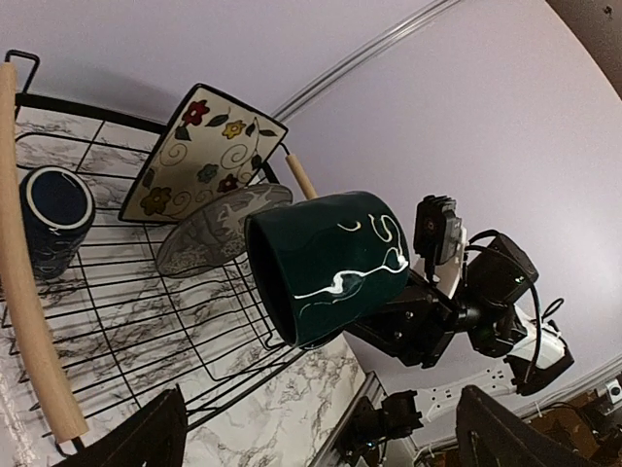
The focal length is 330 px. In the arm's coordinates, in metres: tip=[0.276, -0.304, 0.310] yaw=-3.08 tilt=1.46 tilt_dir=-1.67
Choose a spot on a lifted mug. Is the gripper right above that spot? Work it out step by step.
Lifted mug: pixel (330, 263)
Where the gripper would land: (67, 455)
Error right in the picture: about 0.020 m
Error up in the picture: about 0.096 m
Picture right, in the arm's axes = (cos(yaw), sin(yaw)) = (cos(-3.08), sin(-3.08)) = (-0.998, -0.062)
Picture up, in the arm's axes = (-sin(yaw), cos(yaw)) = (0.062, -0.998)
Move = error right * picture right + error up * picture up = 0.020 * (-0.998, -0.062) + 0.096 * (0.062, -0.998) = (-0.014, -0.097) m
New position = tip + move = (0.276, -0.304) + (-0.014, -0.097) = (0.262, -0.401) m
Distance to move = sqrt((-0.014)^2 + (-0.097)^2) = 0.098 m
Lined up (within 0.02 m)? 0.098 >= 0.02, so no
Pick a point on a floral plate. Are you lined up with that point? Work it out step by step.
Floral plate: pixel (204, 150)
Where the gripper would land: (67, 455)
Error right in the picture: about -0.055 m, ignoring height (the point only appears right of the landing spot because of the viewpoint)
Error up in the picture: about 0.368 m
Picture right, in the arm's axes = (cos(yaw), sin(yaw)) = (cos(-3.08), sin(-3.08)) = (-0.998, -0.062)
Picture up, in the arm's axes = (-sin(yaw), cos(yaw)) = (0.062, -0.998)
Move = error right * picture right + error up * picture up = -0.055 * (-0.998, -0.062) + 0.368 * (0.062, -0.998) = (0.078, -0.364) m
New position = tip + move = (0.276, -0.304) + (0.078, -0.364) = (0.354, -0.668) m
Distance to move = sqrt(0.078^2 + (-0.364)^2) = 0.372 m
Lined up (within 0.02 m)? 0.372 >= 0.02, so no
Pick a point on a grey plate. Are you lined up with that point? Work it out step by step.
Grey plate: pixel (219, 229)
Where the gripper would land: (67, 455)
Error right in the picture: about 0.034 m
Error up in the picture: about 0.326 m
Picture right, in the arm's axes = (cos(yaw), sin(yaw)) = (cos(-3.08), sin(-3.08)) = (-0.998, -0.062)
Picture up, in the arm's axes = (-sin(yaw), cos(yaw)) = (0.062, -0.998)
Move = error right * picture right + error up * picture up = 0.034 * (-0.998, -0.062) + 0.326 * (0.062, -0.998) = (-0.014, -0.327) m
New position = tip + move = (0.276, -0.304) + (-0.014, -0.327) = (0.262, -0.631) m
Distance to move = sqrt((-0.014)^2 + (-0.327)^2) = 0.327 m
Lined up (within 0.02 m)? 0.327 >= 0.02, so no
